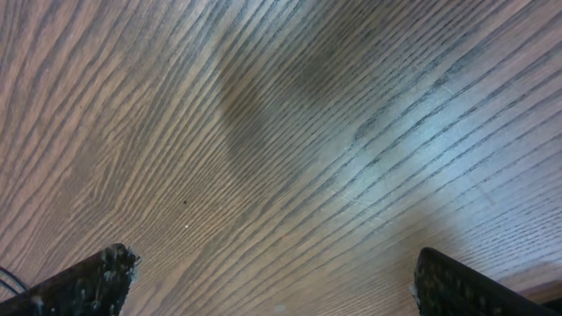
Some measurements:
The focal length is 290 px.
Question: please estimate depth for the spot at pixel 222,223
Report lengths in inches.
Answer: 8.2 inches.

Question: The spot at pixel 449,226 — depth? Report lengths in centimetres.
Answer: 18.2 centimetres.

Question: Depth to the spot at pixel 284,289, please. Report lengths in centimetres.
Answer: 24.1 centimetres.

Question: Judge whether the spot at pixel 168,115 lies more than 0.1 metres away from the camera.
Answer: Yes.

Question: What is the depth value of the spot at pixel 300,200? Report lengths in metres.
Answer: 0.186 metres.

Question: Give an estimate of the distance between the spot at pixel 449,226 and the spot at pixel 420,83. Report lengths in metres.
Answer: 0.101 metres.

